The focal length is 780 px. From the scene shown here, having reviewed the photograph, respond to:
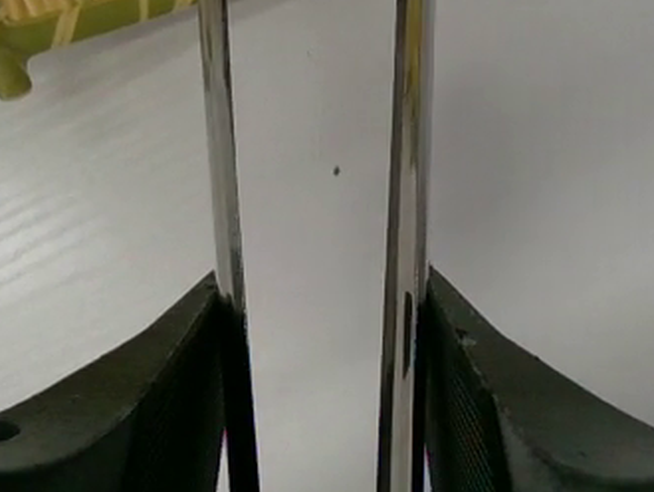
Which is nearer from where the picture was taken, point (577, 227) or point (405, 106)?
point (405, 106)

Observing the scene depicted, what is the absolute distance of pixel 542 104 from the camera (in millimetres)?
238

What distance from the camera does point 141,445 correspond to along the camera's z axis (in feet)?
0.26

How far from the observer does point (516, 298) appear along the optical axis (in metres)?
0.26

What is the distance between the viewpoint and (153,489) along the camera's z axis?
85 mm

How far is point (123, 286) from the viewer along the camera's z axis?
9.28 inches

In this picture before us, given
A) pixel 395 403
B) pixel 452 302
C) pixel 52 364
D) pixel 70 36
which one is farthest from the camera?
pixel 395 403

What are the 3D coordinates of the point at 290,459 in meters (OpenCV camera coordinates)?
(-0.012, 0.070, 0.264)

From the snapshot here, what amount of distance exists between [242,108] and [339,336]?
0.08 meters

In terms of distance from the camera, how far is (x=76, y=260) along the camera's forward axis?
0.23m

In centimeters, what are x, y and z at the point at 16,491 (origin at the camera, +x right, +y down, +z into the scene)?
(-1.9, 1.5, 4.9)

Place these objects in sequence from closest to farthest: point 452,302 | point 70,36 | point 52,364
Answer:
point 452,302 < point 70,36 < point 52,364

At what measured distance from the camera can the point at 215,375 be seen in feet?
0.41

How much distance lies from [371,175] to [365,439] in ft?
0.30

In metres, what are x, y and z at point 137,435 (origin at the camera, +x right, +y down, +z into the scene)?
(-0.019, 0.019, 0.080)

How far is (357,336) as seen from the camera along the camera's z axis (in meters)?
0.25

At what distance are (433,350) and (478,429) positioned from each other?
0.04 m

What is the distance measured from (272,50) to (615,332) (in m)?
0.15

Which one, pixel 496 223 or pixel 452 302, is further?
pixel 496 223

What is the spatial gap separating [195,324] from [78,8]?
111mm

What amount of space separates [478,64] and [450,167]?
3.3 cm

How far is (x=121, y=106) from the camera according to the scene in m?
0.22

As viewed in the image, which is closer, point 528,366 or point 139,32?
point 528,366
